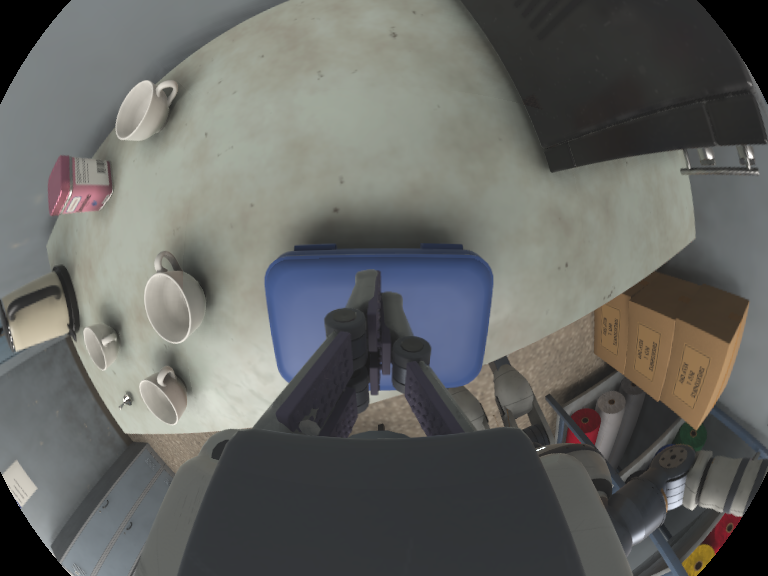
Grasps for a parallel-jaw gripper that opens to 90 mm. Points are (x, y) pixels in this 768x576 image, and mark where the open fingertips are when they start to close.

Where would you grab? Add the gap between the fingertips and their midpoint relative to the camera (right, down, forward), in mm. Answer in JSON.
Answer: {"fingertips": [[152, 364], [190, 396]], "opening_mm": 86, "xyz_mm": [-332, 144, 283]}

